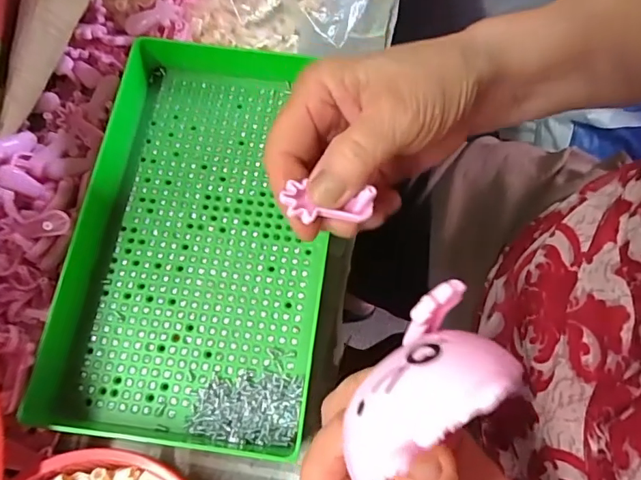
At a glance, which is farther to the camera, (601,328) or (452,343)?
(601,328)

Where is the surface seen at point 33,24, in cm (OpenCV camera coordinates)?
(-18.0, -13.6, 30.6)

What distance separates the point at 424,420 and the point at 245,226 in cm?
21.0

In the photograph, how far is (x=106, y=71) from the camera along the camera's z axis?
1.106ft

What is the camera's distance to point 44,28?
12.17 inches

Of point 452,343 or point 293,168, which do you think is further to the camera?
point 293,168

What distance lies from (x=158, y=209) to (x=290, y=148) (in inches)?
5.47

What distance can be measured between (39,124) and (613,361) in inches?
15.10

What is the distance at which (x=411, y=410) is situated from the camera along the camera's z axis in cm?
12.0

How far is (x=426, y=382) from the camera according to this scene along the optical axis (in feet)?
0.402

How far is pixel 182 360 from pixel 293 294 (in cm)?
7.5

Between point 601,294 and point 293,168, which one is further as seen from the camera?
point 601,294

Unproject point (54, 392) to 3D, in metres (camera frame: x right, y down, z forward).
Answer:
(-0.147, 0.084, 0.269)

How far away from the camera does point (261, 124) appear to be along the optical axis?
1.077ft

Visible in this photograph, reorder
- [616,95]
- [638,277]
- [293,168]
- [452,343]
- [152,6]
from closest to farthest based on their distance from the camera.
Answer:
[452,343], [293,168], [638,277], [616,95], [152,6]

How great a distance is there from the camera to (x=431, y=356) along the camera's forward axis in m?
0.129

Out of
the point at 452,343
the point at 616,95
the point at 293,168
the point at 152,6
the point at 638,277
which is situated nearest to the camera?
the point at 452,343

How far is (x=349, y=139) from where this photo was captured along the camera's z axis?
7.59 inches

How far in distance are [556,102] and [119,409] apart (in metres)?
0.309

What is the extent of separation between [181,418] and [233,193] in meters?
0.139

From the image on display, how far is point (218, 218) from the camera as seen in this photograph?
30.9 cm

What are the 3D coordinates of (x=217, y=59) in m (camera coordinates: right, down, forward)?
(-0.069, -0.122, 0.323)

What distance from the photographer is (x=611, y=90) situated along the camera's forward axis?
0.282 m
